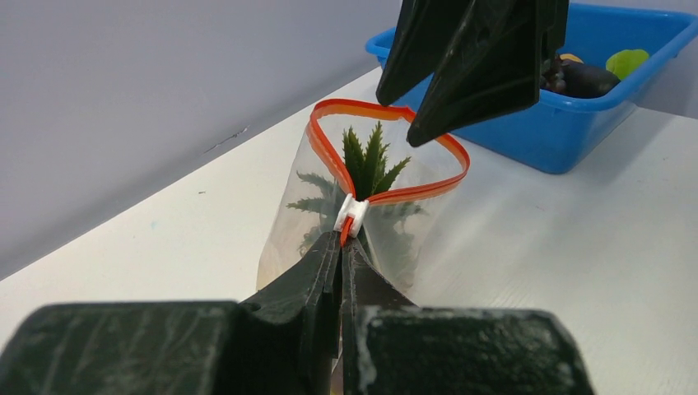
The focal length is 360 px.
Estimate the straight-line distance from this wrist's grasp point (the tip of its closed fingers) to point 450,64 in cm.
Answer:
11.8

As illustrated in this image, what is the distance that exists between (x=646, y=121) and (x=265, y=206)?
0.59 m

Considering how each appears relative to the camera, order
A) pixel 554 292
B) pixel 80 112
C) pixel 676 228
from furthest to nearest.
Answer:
pixel 80 112 > pixel 676 228 > pixel 554 292

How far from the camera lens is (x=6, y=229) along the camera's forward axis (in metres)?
0.52

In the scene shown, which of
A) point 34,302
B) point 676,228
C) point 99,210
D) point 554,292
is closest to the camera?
point 554,292

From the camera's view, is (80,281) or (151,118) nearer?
(80,281)

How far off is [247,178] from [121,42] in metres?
0.26

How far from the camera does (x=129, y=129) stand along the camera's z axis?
22.49 inches

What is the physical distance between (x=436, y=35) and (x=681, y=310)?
1.117 ft

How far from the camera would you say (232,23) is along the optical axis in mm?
608

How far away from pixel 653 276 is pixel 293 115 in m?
0.61

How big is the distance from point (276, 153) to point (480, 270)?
0.39 m

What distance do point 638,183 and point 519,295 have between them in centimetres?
24.4

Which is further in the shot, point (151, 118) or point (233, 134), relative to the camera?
point (233, 134)

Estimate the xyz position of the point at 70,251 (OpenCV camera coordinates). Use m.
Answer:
(-0.414, 0.072, 0.516)

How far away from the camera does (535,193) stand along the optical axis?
1.516 ft

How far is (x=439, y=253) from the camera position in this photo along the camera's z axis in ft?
1.36

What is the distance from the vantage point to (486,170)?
20.01 inches

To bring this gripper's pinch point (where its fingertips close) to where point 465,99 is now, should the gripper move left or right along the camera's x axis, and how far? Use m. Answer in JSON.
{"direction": "right", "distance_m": 0.070}

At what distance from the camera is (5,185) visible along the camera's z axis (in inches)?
19.47

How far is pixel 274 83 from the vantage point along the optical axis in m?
0.71

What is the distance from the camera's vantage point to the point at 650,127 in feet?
1.73

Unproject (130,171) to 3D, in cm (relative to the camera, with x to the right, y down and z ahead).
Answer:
(-37.8, -5.2, 59.9)

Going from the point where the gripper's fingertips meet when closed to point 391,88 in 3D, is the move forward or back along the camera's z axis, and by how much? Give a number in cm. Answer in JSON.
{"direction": "forward", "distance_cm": 9.8}

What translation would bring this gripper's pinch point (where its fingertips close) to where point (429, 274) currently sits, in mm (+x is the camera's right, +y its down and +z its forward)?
(88, 64, 248)

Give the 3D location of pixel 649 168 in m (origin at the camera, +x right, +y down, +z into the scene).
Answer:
(0.389, -0.044, 0.465)

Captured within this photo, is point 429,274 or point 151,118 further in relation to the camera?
point 151,118
